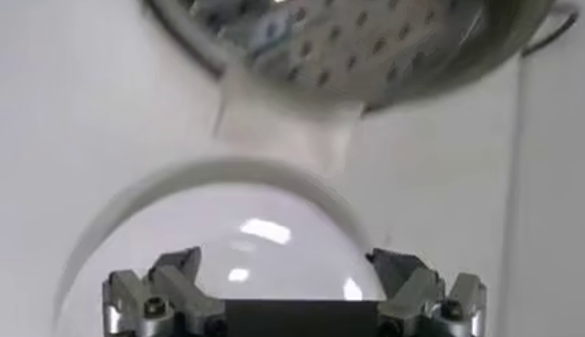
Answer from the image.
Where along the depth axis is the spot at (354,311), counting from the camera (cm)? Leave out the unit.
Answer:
16.3
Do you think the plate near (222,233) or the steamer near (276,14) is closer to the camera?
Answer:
steamer
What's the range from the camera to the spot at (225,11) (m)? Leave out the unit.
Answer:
0.295
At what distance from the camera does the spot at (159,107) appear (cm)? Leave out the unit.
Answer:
42.3
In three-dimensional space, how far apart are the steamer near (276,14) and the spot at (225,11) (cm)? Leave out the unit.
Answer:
3.5
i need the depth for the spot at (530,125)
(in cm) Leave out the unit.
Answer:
53.6
